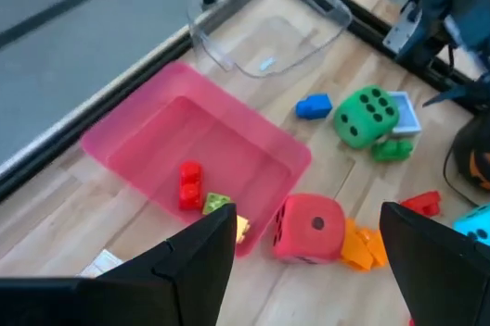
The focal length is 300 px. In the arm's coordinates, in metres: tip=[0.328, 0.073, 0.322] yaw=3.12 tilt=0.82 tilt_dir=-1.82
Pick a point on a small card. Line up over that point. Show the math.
Small card: at (101, 264)
Going straight down, the gripper lands at: (233, 280)
Error right in the image ≈ -0.160 m
Error up in the image ≈ 0.013 m
Image right, in the arm's axes = (cos(yaw), sin(yaw)) = (cos(3.12), sin(3.12)) = (-1.000, 0.022)
Image up, in the arm's axes = (-sin(yaw), cos(yaw)) = (-0.022, -1.000)
Move = error right × image right + error up × image up = -0.160 × (-1.000, 0.022) + 0.013 × (-0.022, -1.000) = (0.160, -0.017) m
Target = tip + move = (0.328, 0.073) + (0.160, -0.017) = (0.488, 0.056) m
Distance to move = √(0.160² + (-0.017)²) = 0.161 m
Lined up before moving (within 0.02 m)? 0.161 ≥ 0.02, so no
